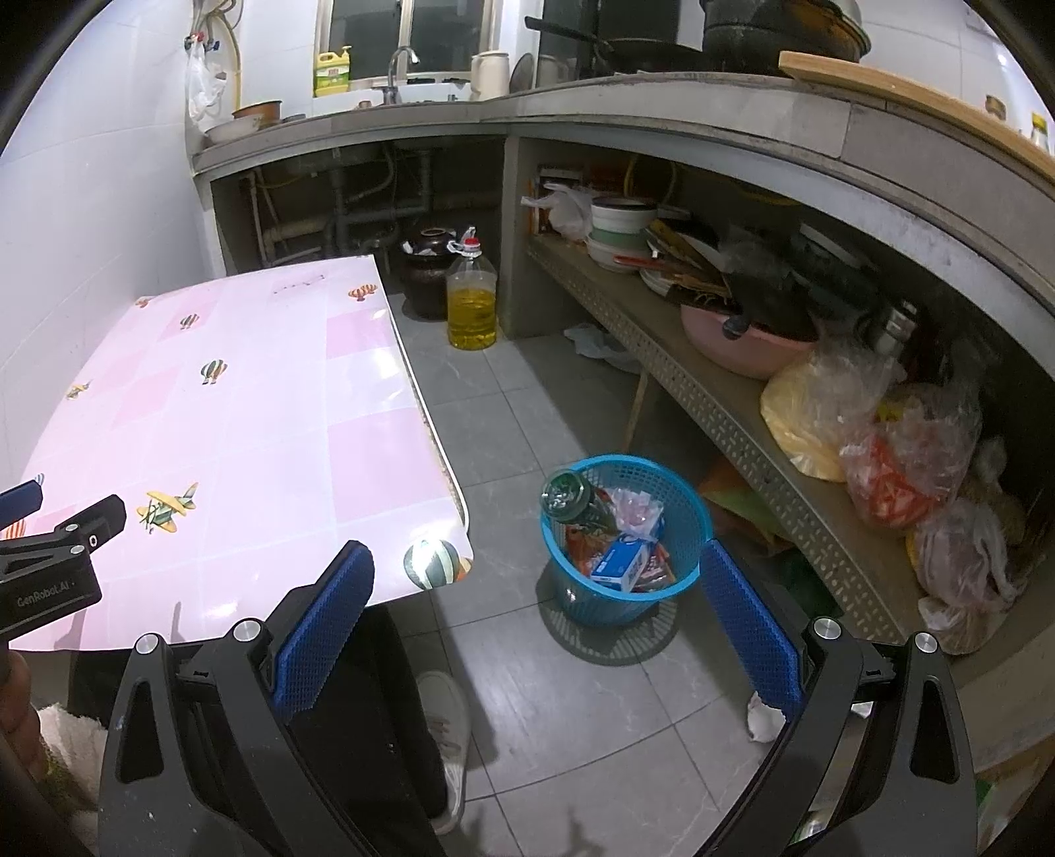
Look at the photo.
Question: How much is the width of the green bottle at (569, 498) in cm? Round it.
Answer: 6 cm

Question: How far is the blue basket at (672, 492) from the oil bottle at (470, 278) in cm? Round it.
Answer: 84 cm

